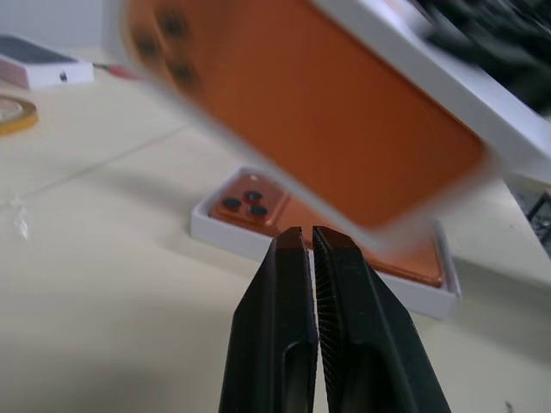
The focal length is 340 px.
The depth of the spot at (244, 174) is 11 inches.
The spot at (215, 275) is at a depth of 8 inches.
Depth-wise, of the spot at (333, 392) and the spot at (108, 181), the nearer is the spot at (333, 392).
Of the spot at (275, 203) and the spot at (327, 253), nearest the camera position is the spot at (327, 253).
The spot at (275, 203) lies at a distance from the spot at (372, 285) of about 7 inches.
